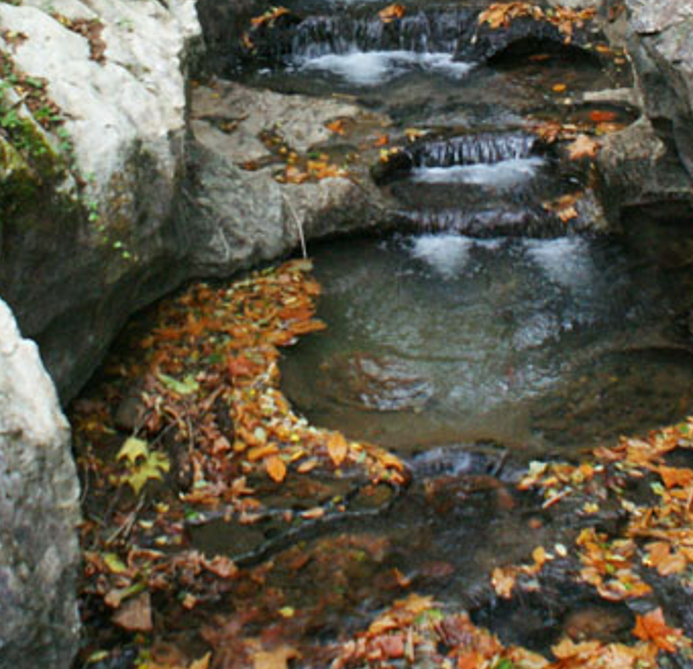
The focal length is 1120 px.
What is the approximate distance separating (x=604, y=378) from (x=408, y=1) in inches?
253

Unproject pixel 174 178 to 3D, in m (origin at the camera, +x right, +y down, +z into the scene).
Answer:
(-1.06, -0.97, 6.87)

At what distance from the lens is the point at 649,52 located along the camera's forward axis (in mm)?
7868

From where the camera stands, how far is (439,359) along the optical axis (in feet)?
25.0

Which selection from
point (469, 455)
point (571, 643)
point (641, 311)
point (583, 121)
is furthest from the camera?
point (583, 121)

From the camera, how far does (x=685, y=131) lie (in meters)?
8.06

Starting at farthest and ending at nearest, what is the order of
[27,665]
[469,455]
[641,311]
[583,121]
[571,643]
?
1. [583,121]
2. [641,311]
3. [469,455]
4. [571,643]
5. [27,665]

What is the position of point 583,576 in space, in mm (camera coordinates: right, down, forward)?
(1166, 1180, 5546)

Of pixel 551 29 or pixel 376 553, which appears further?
pixel 551 29

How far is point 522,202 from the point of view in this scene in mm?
9111

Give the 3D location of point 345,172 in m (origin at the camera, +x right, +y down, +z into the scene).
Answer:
(-0.01, -1.36, 9.31)

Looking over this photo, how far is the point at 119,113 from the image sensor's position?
630cm

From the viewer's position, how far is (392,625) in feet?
17.3

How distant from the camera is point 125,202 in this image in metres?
6.33

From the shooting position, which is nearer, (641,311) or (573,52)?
(641,311)

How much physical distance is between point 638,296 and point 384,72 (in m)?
4.40

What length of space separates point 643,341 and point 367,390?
196 centimetres

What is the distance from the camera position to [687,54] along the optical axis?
24.2 feet

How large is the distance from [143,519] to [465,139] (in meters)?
5.07

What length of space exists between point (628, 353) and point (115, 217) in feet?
11.6

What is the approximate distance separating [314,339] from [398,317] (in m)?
0.70

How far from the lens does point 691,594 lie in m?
5.40
